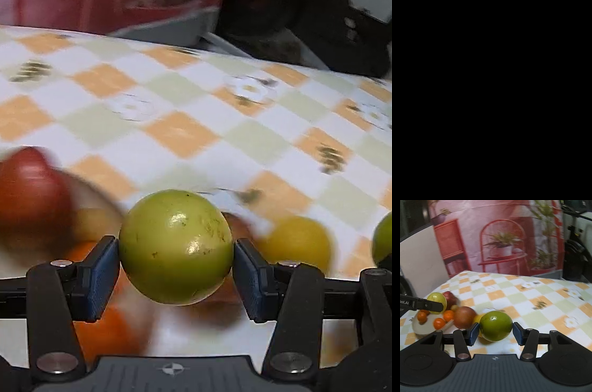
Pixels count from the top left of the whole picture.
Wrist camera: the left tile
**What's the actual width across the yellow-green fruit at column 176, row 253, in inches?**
1.6

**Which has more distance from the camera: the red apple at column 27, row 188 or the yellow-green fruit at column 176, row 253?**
red apple

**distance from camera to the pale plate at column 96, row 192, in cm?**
27.2

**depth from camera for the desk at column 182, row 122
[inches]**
15.3

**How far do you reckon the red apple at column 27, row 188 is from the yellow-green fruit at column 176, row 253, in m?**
0.127

